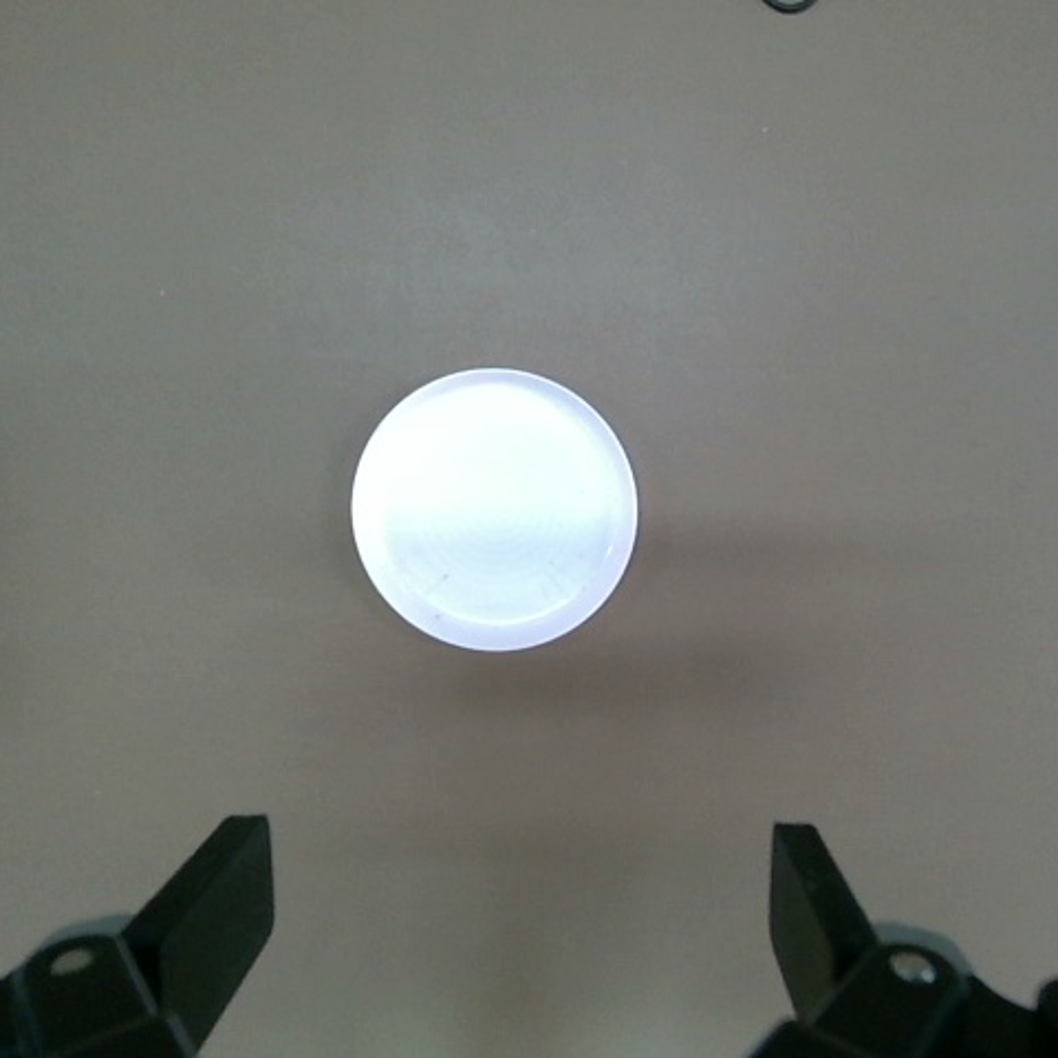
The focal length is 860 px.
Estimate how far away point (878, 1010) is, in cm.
9.7
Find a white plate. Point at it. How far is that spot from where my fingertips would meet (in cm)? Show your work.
Where the fingertips would meet: at (529, 843), depth ≈ 16.4 cm
White plate: at (494, 512), depth ≈ 56.6 cm
Forward = object depth - fingertip depth = 56.6 - 16.4 = 40.2 cm
Right of the fingertips ≈ -4.9 cm
Down from the fingertips ≈ -7.3 cm
Distance = √(forward² + right² + down²) = √(40.2² + (-4.9)² + (-7.3)²) = 41.2 cm
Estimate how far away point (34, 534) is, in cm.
56.5
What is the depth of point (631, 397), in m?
0.56
